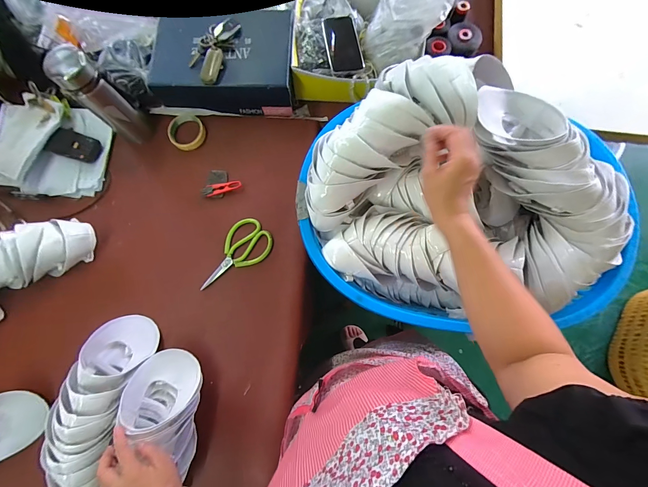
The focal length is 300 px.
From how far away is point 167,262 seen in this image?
685mm

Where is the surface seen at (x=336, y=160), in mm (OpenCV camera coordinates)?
(21, -142, 520)

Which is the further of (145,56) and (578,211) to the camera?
(145,56)

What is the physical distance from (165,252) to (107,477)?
1.345 feet

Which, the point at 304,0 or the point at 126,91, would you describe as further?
the point at 304,0

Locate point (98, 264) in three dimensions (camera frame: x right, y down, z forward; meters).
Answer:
(-0.503, 0.047, 0.675)

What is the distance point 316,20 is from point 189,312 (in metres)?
0.727

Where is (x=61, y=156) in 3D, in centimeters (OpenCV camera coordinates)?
(-57.7, -19.2, 66.4)

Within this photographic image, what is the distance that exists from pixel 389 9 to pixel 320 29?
6.03 inches

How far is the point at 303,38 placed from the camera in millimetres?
689

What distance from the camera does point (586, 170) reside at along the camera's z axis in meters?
0.492

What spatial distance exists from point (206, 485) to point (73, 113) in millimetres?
861

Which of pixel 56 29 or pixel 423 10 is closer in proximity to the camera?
pixel 423 10

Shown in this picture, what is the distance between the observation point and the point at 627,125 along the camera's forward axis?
731 millimetres

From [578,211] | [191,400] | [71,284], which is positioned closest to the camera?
[578,211]

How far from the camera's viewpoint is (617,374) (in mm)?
1145

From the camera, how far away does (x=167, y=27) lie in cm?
67.6

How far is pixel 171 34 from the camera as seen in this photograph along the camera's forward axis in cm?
67.2

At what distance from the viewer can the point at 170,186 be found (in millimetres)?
719

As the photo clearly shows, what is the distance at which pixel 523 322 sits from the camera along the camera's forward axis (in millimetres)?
367

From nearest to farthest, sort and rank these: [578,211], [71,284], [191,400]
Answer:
[578,211] < [191,400] < [71,284]

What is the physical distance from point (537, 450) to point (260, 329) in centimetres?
56.1

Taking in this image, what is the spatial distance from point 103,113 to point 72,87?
0.073 metres
